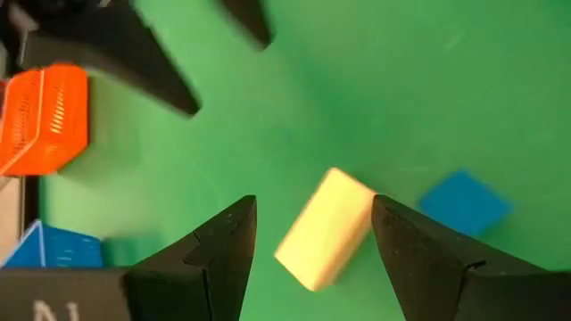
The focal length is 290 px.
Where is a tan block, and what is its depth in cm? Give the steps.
Location: (326, 228)
Opposite edges: (297, 279), (360, 183)
Apparent size = √((360 - 297)² + (279 - 183)²) = 115 px
Real size ≈ 6.0 cm
Depth = focal length · real size / apparent size = 290 · 6.0 / 115 = 15.1 cm
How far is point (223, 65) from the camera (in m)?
0.261
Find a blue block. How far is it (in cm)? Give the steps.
Location: (464, 202)
Opposite edges: (435, 186), (494, 224)
Apparent size = √((494 - 435)² + (224 - 186)²) = 70 px
Real size ≈ 3.2 cm
Depth = focal length · real size / apparent size = 290 · 3.2 / 70 = 13.3 cm
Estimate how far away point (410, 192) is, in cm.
15.7
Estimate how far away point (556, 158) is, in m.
0.129
